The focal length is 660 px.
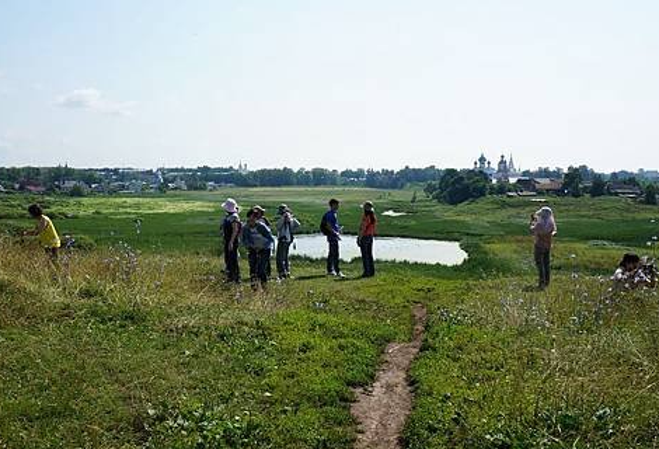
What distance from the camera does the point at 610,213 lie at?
1551cm

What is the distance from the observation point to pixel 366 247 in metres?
13.0

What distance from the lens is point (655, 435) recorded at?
16.4 ft

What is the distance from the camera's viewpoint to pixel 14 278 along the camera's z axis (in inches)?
349

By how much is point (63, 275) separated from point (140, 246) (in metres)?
7.32

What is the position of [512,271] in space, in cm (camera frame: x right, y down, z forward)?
(412, 106, 1492)

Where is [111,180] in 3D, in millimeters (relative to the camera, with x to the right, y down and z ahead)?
(-4633, -937, 13889)

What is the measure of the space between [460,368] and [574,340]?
1535 mm

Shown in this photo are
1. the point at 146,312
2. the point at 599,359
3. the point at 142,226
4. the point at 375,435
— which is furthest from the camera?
the point at 142,226

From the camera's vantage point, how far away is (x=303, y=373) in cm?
637

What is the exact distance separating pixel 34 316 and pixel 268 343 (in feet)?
9.32

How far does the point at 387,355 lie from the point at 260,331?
1528mm

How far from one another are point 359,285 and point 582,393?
6.50 metres

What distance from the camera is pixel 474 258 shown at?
700 inches

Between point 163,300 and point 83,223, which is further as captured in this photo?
point 83,223

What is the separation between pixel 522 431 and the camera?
503cm

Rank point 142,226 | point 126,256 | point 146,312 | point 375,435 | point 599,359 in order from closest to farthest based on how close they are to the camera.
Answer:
point 375,435 → point 599,359 → point 146,312 → point 126,256 → point 142,226

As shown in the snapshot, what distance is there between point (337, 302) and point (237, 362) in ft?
11.6

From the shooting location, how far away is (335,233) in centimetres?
1284

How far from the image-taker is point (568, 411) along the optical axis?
5275mm

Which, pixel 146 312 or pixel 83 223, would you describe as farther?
pixel 83 223

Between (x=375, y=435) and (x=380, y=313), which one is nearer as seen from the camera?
(x=375, y=435)

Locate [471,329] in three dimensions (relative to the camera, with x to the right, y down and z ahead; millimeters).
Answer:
(1762, 1295, 8177)
